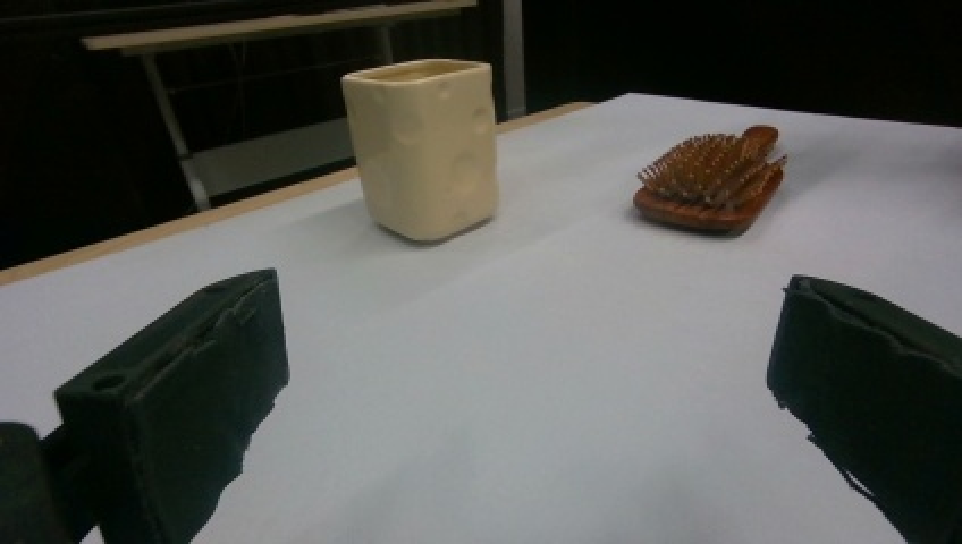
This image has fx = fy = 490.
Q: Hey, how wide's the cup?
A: About 9.9 centimetres
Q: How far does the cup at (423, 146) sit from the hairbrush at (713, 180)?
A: About 20.1 centimetres
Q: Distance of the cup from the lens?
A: About 31.0 centimetres
